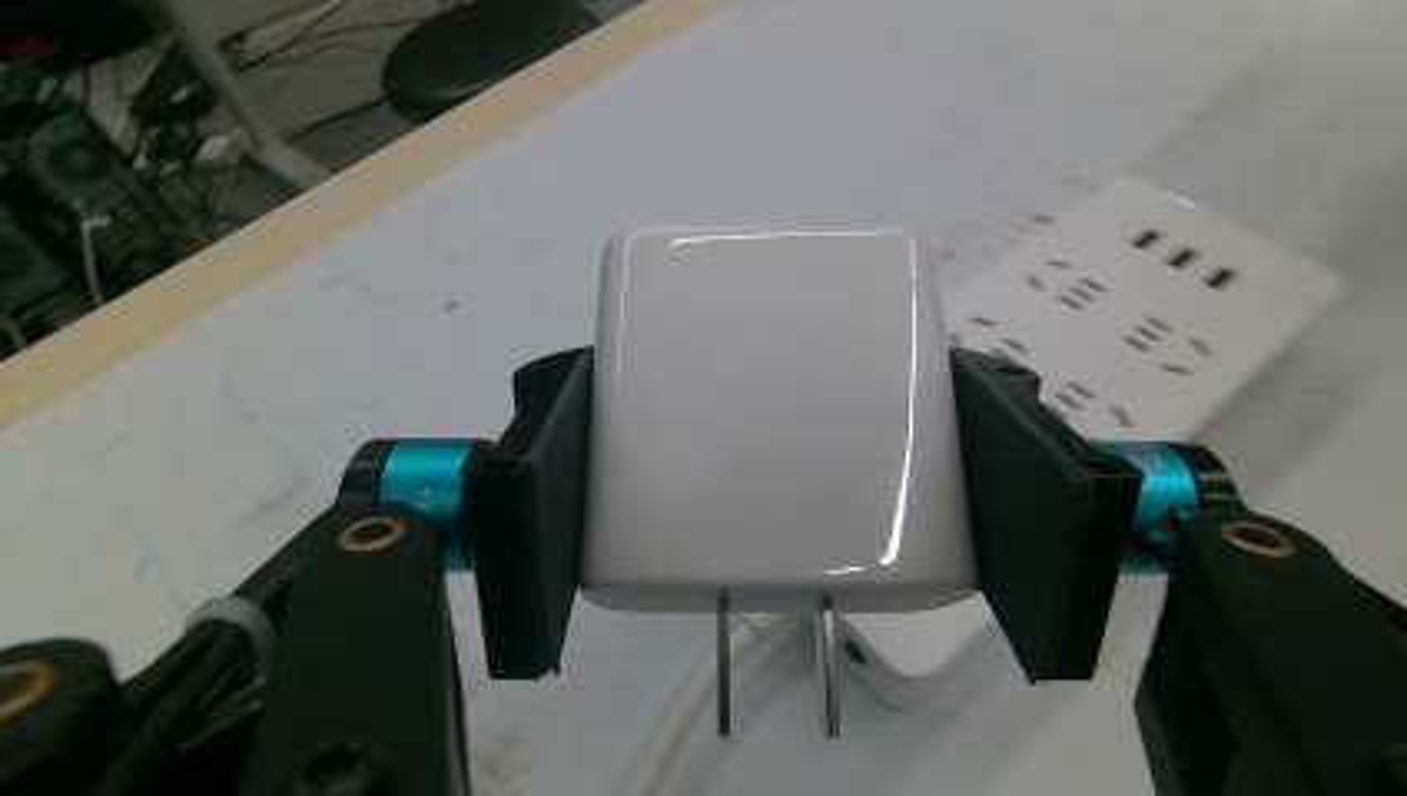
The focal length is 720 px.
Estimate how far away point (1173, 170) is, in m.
0.332
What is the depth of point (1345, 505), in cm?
22.7
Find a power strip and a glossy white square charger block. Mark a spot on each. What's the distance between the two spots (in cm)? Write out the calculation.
Power strip: at (1146, 303), depth ~ 24.6 cm
Glossy white square charger block: at (778, 499), depth ~ 9.1 cm
Gap across the image ~ 15.0 cm
Depth gap = 24.6 - 9.1 = 15.5 cm
Distance = sqrt(gap across the image**2 + depth gap**2) = sqrt(15.0**2 + 15.5**2) = 21.6 cm
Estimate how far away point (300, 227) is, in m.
0.378
